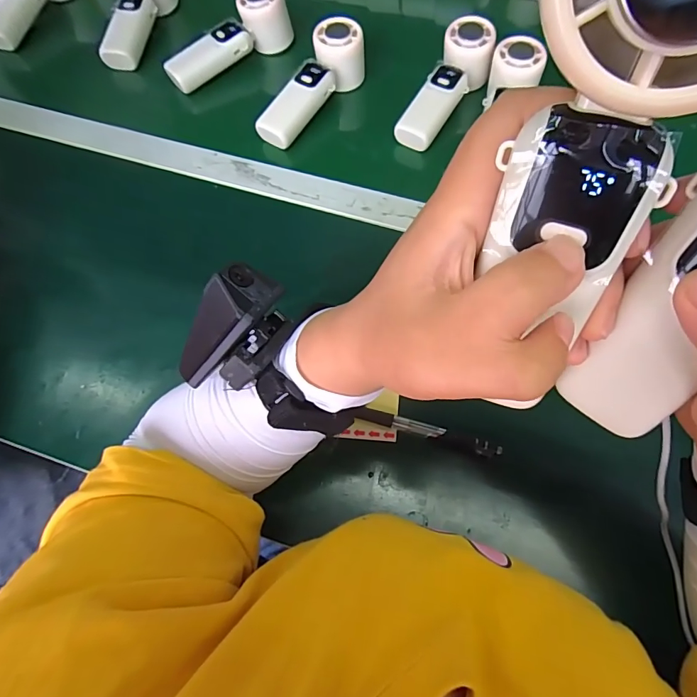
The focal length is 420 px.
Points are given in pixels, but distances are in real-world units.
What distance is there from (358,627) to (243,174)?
426mm

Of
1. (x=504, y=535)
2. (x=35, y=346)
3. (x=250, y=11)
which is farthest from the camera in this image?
(x=250, y=11)

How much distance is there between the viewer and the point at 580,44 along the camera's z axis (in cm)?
8.2

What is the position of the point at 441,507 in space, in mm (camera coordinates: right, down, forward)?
(74, 121, 320)

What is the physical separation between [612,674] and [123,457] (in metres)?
0.271

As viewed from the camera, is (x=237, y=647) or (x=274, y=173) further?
(x=274, y=173)

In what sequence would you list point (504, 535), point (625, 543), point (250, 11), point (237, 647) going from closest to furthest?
point (237, 647), point (504, 535), point (625, 543), point (250, 11)

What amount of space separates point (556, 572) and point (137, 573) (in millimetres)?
359

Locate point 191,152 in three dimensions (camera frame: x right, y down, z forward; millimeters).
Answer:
(-168, -217, 478)

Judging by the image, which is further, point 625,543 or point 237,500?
point 625,543

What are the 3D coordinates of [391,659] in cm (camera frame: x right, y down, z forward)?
(2.0, 13.3, 18.5)

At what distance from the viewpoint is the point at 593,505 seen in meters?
0.402

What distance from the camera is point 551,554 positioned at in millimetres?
394

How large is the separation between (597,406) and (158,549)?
205 millimetres

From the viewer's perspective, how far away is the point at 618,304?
14.1 cm

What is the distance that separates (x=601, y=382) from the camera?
160mm

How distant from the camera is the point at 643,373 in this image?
147 mm

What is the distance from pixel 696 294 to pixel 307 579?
20.1cm

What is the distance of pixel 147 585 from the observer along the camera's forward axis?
0.188 m

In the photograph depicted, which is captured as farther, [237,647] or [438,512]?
[438,512]

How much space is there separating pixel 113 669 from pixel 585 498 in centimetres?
40.7

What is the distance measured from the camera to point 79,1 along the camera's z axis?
2.064ft

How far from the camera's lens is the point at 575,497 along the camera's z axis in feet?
1.357
